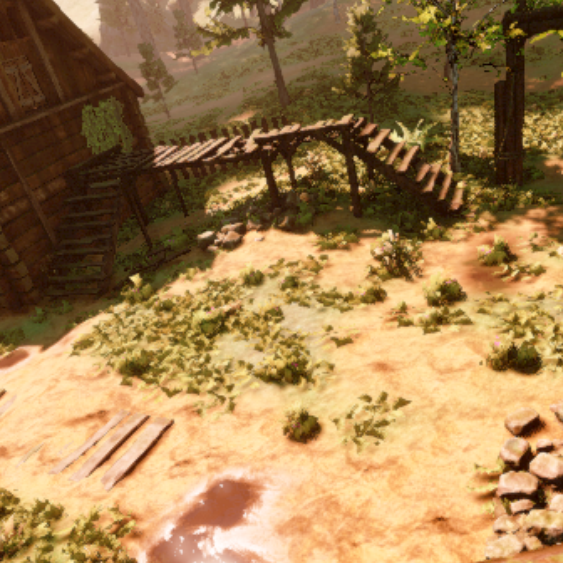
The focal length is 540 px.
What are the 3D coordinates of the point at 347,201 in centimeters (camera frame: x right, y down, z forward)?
(168, -186, 1375)

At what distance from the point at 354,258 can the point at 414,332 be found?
3236 millimetres

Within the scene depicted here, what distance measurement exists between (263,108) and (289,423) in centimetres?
2027

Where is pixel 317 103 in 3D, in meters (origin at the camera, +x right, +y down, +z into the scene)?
(1.52, -6.83, 22.88)

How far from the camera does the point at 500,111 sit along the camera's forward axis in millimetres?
12431

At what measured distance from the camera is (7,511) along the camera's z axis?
22.1ft

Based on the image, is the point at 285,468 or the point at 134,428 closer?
the point at 285,468

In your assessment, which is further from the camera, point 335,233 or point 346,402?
point 335,233

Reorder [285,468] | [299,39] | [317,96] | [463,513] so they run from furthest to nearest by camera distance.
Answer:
[299,39] → [317,96] → [285,468] → [463,513]

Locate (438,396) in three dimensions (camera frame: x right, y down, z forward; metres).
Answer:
(2.15, 1.57, 7.04)

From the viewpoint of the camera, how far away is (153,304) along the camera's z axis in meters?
11.5

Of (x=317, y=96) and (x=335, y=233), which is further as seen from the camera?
(x=317, y=96)

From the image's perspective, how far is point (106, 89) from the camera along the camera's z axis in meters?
18.2

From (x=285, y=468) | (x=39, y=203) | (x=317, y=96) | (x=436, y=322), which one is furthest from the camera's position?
(x=317, y=96)

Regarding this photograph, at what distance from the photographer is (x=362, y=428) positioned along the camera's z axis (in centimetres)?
683

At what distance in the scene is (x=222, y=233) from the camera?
44.4 ft

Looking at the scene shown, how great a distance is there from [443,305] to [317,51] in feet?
93.8

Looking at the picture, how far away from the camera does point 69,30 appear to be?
16943mm

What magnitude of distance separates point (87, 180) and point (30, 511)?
401 inches

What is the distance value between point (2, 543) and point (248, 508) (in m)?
2.85

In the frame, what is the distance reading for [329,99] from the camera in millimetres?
22393

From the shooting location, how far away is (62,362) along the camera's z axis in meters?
10.2

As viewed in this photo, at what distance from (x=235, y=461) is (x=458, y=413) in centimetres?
299
